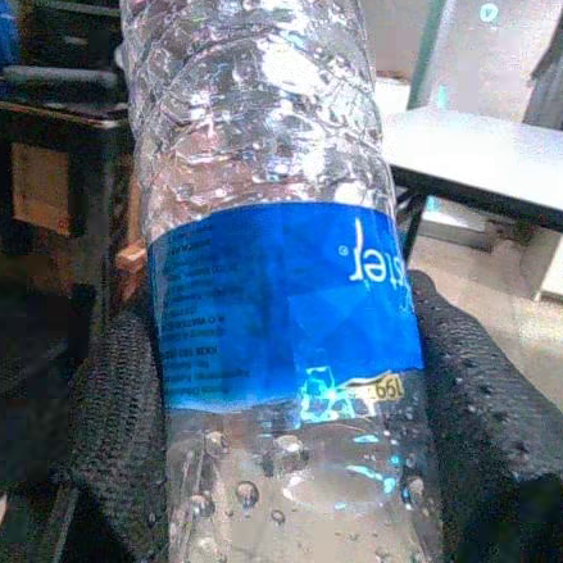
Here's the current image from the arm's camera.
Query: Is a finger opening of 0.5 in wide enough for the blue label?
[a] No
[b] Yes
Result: [a]
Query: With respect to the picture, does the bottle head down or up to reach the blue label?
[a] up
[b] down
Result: [a]
